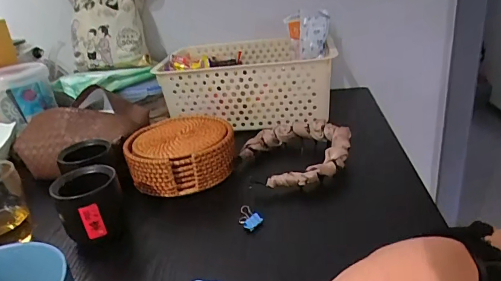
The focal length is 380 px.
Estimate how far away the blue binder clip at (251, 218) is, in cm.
42.5
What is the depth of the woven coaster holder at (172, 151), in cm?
53.5
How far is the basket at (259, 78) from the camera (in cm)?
70.6
